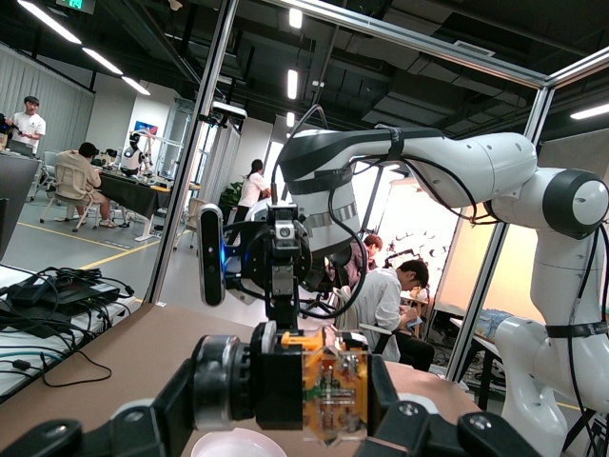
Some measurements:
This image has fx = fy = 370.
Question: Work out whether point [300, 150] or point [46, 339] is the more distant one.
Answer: point [46, 339]

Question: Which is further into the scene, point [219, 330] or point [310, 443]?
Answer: point [219, 330]

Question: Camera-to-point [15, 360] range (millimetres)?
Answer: 814 mm

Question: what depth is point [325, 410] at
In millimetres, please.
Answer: 143 mm

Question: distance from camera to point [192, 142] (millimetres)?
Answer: 1312 mm

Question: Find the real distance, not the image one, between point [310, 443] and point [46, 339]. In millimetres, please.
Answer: 710 mm

